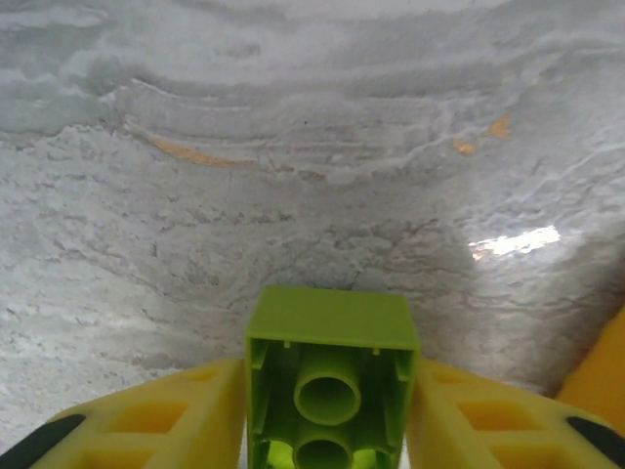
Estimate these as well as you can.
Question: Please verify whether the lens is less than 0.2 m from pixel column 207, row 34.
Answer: yes

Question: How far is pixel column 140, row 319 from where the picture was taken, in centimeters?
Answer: 9.6 cm

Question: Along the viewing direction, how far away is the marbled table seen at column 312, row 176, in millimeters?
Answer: 81 mm

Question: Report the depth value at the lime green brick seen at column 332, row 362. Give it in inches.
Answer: 3.0 in

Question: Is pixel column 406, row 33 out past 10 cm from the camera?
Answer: no

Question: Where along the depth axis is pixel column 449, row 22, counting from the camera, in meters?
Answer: 0.070 m

